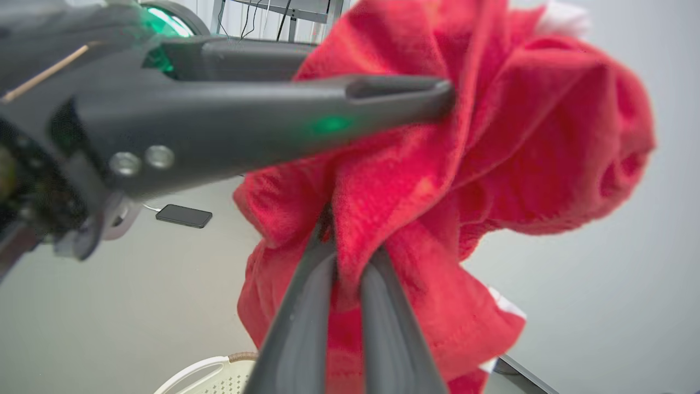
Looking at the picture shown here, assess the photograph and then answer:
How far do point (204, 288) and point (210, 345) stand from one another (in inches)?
6.42

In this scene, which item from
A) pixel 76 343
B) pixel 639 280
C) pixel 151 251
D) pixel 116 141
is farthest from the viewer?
pixel 151 251

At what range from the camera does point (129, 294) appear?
63.7cm

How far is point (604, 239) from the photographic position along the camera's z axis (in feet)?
1.520

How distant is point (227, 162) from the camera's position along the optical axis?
0.222 ft

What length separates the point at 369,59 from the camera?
73 mm

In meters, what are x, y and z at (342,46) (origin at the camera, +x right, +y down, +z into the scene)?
(-0.001, -0.041, 0.072)

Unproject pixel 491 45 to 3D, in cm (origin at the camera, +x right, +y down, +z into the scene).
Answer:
(3.6, -3.7, 6.5)

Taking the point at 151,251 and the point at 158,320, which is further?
the point at 151,251

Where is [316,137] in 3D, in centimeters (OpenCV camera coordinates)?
(-0.8, -1.5, 6.7)

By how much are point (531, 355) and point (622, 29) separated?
25.86 inches

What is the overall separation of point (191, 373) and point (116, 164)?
1.494ft

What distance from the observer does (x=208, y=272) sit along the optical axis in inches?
29.24

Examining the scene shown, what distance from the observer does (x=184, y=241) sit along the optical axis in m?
0.825

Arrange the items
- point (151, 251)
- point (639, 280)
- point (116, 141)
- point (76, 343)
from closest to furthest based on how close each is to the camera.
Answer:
point (116, 141) < point (639, 280) < point (76, 343) < point (151, 251)

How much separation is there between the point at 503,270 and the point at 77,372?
0.891m

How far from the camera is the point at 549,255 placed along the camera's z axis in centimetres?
52.6

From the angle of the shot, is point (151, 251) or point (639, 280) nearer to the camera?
point (639, 280)

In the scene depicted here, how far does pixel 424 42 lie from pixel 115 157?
0.079 m

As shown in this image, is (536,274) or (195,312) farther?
(195,312)

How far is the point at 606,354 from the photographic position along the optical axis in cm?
49.3

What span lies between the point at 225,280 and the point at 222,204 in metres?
0.382

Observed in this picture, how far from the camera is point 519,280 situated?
0.574m
